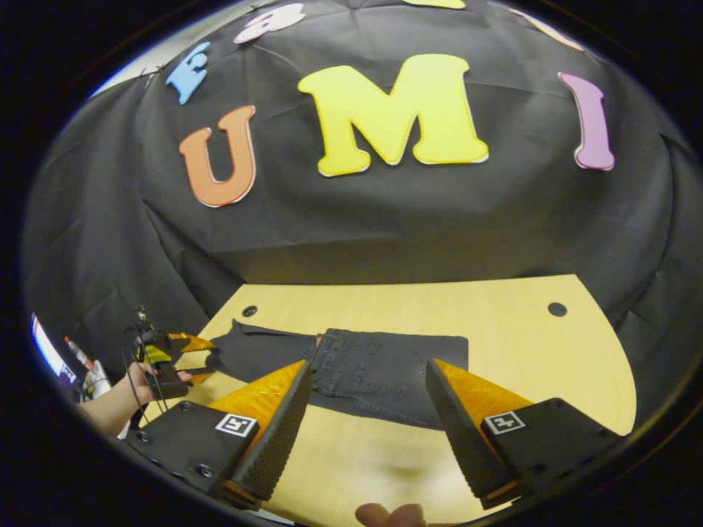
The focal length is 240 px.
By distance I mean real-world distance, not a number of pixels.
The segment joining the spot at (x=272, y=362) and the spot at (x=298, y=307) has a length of 23.2 centimeters.
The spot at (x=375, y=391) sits 34.9 centimeters from the camera.
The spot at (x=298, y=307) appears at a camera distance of 66.8 centimeters.
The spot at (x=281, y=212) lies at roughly 58.5 centimeters from the camera.
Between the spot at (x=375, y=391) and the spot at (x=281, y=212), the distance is 51.5 centimeters.
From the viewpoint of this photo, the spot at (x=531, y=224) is 44.1 centimeters away.
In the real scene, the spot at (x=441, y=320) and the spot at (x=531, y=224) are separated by 34.9 centimeters, point to point.
